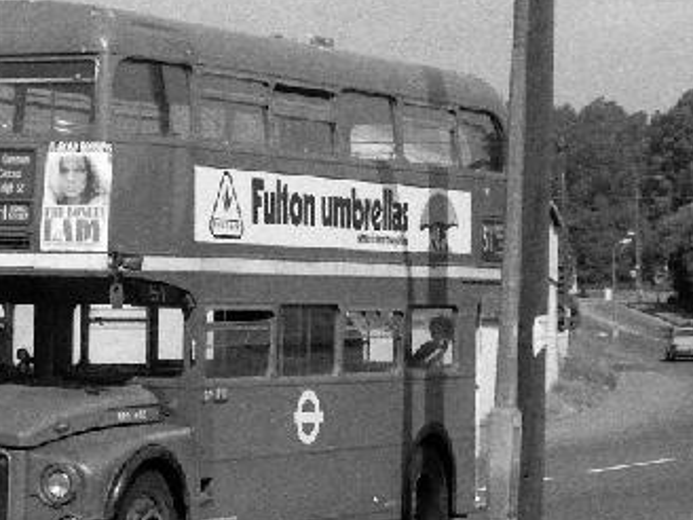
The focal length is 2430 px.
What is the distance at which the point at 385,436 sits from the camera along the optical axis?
73.3ft

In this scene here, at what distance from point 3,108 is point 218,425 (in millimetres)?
3140

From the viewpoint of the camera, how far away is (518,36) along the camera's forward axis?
2143 cm

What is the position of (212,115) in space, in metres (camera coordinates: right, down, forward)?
(-1.08, -1.17, 19.54)

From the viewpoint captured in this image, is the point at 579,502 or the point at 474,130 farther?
the point at 579,502

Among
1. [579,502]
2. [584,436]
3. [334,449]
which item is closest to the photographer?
[334,449]

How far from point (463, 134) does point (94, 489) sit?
23.2 feet

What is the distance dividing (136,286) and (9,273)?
1.02 meters

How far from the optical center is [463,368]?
78.5ft

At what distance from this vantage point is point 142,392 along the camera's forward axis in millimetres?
19305

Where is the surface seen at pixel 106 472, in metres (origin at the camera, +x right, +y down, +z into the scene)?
(-1.80, 1.60, 18.15)

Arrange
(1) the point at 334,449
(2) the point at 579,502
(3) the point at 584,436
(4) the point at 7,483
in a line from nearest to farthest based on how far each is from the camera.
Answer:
(4) the point at 7,483 < (1) the point at 334,449 < (2) the point at 579,502 < (3) the point at 584,436

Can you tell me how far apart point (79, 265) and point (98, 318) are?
3.73 feet

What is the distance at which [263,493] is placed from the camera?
20365 millimetres

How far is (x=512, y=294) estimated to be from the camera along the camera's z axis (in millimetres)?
21560

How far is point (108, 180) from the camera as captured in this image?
18.5m

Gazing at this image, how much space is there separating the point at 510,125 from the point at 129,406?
4664 mm

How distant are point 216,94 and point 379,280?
327 centimetres

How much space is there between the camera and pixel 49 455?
59.3 feet

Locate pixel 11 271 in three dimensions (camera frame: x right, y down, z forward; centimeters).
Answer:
(-258, 9, 1860)

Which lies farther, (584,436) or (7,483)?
(584,436)

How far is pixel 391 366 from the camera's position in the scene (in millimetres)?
22510

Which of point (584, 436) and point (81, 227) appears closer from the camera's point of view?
point (81, 227)
